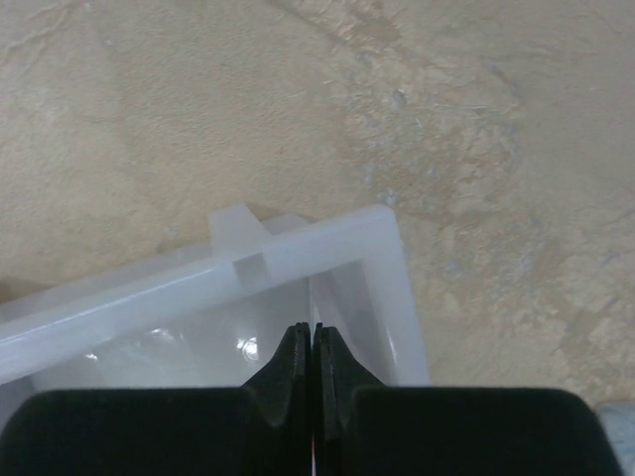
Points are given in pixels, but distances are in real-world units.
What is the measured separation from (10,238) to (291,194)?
101 mm

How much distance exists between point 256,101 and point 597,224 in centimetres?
18.6

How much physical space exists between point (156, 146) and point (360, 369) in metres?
0.11

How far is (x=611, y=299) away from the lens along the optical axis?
0.24 meters

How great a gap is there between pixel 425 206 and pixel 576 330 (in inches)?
4.78

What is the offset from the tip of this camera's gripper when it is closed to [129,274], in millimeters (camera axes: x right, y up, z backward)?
(-69, 15, -11)

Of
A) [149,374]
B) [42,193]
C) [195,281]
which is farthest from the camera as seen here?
[149,374]

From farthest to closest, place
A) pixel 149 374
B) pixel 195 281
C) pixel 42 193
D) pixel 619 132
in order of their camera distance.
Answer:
pixel 619 132
pixel 149 374
pixel 42 193
pixel 195 281

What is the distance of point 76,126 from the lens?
14.9cm

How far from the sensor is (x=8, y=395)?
0.509ft

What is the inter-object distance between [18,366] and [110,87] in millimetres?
94

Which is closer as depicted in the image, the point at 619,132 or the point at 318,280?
the point at 318,280

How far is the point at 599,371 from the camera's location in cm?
24.4

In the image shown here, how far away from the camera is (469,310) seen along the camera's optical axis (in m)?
0.21

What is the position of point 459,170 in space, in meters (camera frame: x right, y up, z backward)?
(0.064, 0.031, -0.194)

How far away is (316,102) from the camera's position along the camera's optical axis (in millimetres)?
170

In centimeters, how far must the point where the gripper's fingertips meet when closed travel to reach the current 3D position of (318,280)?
3.3

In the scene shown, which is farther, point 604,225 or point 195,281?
point 604,225

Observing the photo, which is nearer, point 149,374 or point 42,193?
point 42,193

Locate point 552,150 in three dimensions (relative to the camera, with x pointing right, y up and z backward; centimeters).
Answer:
(11.4, 4.2, -20.7)

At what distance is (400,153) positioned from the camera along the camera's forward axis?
0.606ft

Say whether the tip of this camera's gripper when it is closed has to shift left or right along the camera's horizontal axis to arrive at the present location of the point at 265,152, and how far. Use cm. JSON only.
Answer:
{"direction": "left", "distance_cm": 1.9}

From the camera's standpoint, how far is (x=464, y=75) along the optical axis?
0.19 m

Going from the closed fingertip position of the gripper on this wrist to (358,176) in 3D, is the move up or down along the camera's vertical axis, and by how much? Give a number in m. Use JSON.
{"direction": "up", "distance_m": 0.054}

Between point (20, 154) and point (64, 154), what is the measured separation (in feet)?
0.04

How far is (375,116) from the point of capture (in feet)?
0.58

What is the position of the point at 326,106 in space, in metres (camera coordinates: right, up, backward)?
(0.004, 0.052, -0.172)
